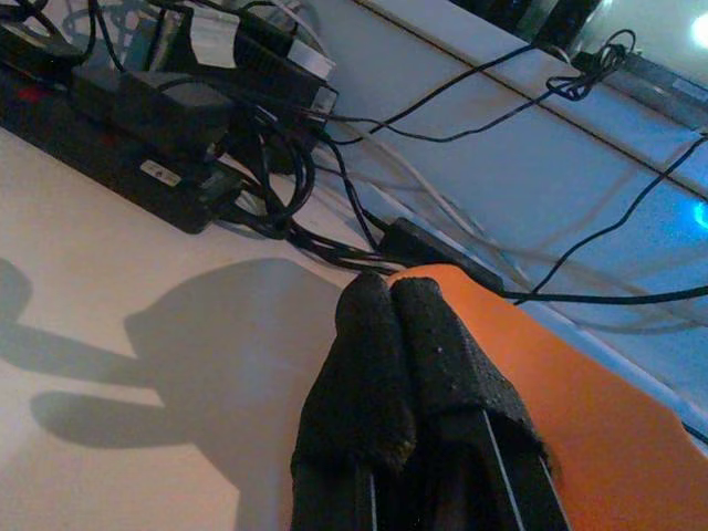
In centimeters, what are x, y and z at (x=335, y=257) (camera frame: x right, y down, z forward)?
(-1.6, -0.8, 37.2)

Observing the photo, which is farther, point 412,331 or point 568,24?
point 568,24

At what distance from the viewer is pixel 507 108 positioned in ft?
1.501

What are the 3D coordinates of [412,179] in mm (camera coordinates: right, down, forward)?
(66, -101, 512)

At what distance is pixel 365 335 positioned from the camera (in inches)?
2.78

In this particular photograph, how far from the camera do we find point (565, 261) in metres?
0.453

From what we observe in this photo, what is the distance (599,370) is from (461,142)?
0.289 meters

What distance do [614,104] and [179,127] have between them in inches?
14.84

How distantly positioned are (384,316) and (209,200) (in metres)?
0.246

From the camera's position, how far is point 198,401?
0.182 metres

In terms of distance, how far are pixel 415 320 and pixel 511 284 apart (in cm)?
43.7

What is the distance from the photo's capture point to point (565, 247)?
0.452 m

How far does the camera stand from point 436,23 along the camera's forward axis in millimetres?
463

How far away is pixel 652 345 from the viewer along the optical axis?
0.450 metres

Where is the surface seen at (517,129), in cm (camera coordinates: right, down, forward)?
(16.8, -14.2, 45.6)

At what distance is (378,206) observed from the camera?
524 mm

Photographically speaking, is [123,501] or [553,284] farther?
[553,284]

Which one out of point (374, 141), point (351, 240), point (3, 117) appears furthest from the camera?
point (374, 141)

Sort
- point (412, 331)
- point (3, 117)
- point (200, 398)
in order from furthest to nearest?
point (3, 117), point (200, 398), point (412, 331)

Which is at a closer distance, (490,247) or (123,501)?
(123,501)

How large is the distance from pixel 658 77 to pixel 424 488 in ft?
1.408

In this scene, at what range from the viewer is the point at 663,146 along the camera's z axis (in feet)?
1.305

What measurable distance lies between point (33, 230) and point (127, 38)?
0.383m
